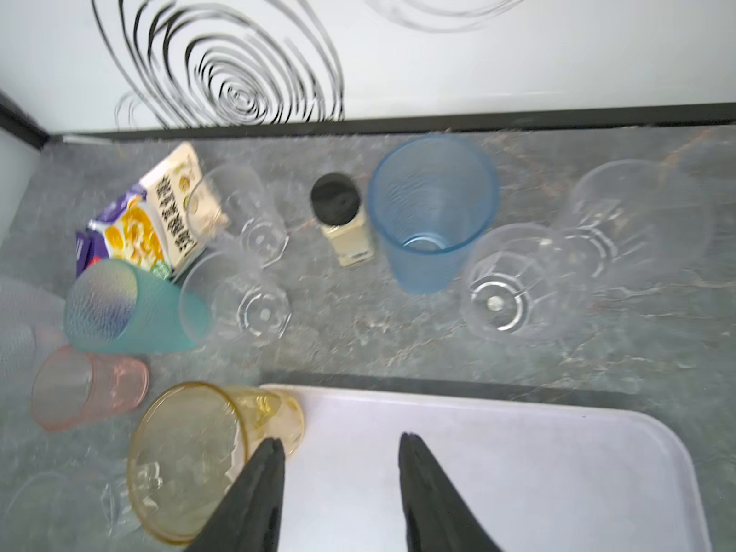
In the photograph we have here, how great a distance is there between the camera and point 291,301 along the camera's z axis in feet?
1.142

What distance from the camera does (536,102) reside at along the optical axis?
38.1 cm

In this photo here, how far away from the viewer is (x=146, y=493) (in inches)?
7.17

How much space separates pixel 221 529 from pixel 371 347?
26.7cm

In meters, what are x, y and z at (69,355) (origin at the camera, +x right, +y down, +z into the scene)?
(-0.303, 0.075, 0.287)

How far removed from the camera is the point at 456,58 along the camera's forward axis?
34.5 cm

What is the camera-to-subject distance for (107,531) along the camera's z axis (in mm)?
306

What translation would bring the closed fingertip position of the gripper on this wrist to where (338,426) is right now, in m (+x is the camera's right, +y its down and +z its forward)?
(-0.020, 0.089, 0.210)

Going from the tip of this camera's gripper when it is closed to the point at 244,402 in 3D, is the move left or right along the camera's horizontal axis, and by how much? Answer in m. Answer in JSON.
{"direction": "left", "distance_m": 0.073}

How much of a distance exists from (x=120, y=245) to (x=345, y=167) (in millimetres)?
311

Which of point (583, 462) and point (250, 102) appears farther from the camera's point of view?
point (250, 102)

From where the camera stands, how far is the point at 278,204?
38.5cm

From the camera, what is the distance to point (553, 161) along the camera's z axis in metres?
0.351

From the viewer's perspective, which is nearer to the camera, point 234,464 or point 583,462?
point 234,464

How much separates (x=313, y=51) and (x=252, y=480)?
407 mm

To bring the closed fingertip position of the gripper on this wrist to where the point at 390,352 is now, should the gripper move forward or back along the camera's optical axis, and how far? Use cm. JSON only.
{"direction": "forward", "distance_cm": 22.5}

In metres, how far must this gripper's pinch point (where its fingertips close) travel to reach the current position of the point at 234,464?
0.121

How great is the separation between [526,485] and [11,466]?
0.572m

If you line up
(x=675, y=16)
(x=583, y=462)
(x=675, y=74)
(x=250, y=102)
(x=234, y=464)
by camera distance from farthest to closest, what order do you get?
(x=250, y=102) → (x=675, y=74) → (x=675, y=16) → (x=583, y=462) → (x=234, y=464)

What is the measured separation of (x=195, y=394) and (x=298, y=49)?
0.360 meters

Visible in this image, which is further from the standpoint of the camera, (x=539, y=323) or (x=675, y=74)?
(x=675, y=74)

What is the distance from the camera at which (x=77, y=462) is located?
330mm

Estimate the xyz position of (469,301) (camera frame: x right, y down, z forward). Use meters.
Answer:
(0.100, 0.023, 0.323)

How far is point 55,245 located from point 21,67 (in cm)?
25.1

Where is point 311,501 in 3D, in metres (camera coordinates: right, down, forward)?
(-0.054, 0.199, 0.289)

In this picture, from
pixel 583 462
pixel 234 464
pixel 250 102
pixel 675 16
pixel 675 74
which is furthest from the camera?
pixel 250 102

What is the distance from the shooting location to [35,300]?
343 millimetres
